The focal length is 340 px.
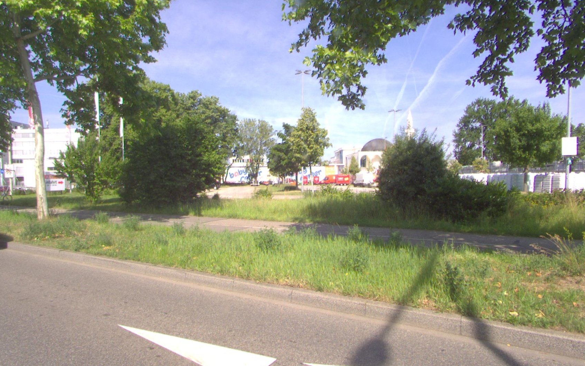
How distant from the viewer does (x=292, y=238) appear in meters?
7.35

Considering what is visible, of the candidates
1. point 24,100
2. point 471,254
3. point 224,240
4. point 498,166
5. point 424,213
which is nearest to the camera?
point 471,254

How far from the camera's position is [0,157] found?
2081cm

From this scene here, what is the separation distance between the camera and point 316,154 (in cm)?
2339

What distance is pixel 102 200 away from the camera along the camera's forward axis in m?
26.9

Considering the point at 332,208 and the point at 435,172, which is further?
the point at 332,208

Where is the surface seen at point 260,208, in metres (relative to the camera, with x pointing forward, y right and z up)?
(15.83, -1.53, -1.13)

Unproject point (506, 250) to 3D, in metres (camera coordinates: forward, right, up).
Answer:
(8.08, 4.91, -1.49)

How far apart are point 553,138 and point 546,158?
1.68 meters

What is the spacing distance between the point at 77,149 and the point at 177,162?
9119 millimetres

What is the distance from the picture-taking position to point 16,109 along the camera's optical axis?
19564 mm

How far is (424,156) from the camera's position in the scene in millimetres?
12807

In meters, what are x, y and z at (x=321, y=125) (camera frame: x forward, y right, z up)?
(23.64, 1.95, 3.83)

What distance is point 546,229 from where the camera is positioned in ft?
33.1

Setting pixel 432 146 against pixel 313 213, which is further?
pixel 313 213

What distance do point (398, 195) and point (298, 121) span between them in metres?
11.9

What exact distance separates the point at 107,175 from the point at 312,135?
14978 mm

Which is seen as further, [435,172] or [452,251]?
[435,172]

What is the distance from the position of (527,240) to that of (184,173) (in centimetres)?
1639

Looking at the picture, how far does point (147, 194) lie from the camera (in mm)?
18139

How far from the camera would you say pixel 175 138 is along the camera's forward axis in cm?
1823

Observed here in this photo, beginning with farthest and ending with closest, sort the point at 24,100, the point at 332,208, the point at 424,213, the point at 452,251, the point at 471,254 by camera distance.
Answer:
the point at 24,100
the point at 332,208
the point at 424,213
the point at 452,251
the point at 471,254

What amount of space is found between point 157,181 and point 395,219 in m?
13.2
